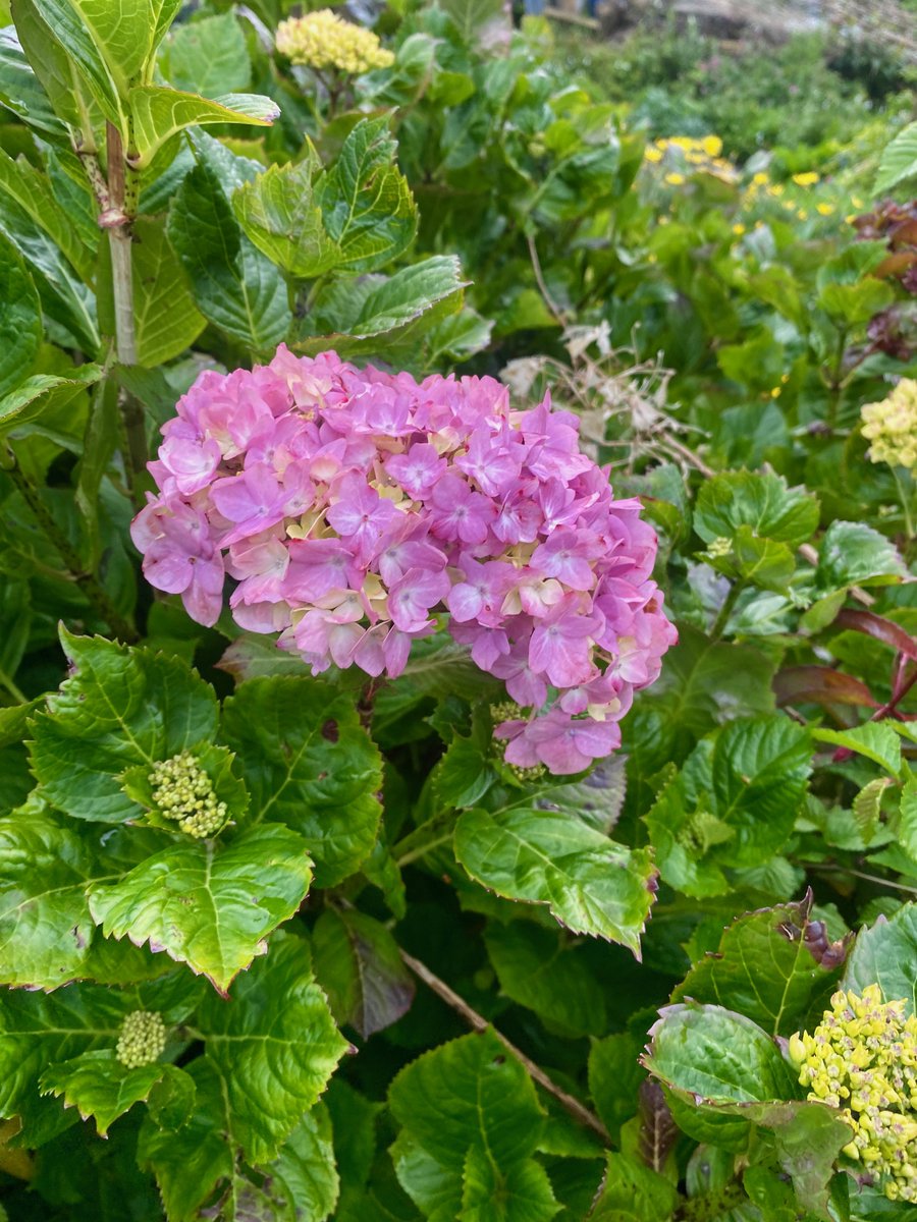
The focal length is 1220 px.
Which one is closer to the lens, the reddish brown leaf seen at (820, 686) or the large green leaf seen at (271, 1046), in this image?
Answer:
the large green leaf
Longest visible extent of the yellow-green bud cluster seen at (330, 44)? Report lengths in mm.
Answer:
roughly 61 millimeters
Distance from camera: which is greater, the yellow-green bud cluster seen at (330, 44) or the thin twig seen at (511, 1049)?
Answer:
the yellow-green bud cluster
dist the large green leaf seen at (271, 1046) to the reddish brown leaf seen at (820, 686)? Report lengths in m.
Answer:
roughly 0.289 meters
